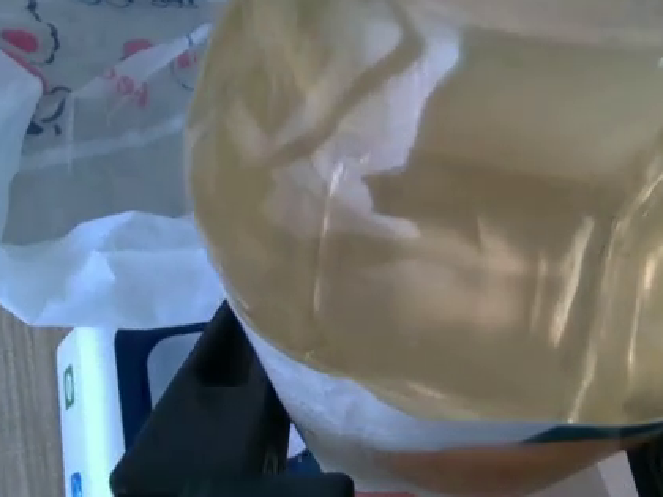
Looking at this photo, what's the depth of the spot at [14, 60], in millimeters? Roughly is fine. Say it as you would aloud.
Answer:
Three hundred eight millimetres.
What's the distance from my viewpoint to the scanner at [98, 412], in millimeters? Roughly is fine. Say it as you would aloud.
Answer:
Two hundred twenty-three millimetres.
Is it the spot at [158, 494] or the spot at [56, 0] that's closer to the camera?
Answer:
The spot at [158, 494].
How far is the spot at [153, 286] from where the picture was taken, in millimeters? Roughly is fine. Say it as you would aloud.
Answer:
Two hundred twenty-four millimetres.
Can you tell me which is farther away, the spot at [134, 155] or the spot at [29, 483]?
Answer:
The spot at [134, 155].
